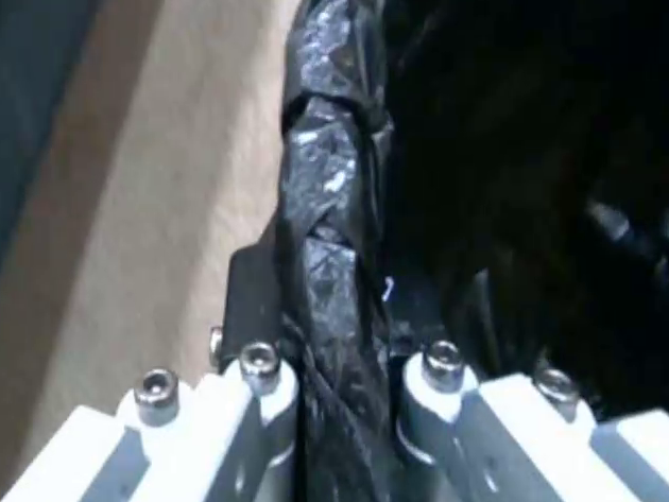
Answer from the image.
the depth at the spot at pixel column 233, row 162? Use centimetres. Close to 50.5 centimetres.
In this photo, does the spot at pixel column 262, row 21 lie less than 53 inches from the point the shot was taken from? Yes.
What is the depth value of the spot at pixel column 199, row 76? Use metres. Roughly 0.558 metres from the viewpoint.
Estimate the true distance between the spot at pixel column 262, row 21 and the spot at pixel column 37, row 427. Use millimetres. I'd say 383 millimetres.
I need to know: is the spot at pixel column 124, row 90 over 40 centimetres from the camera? Yes.
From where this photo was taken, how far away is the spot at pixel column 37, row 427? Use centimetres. 43.5 centimetres or so.
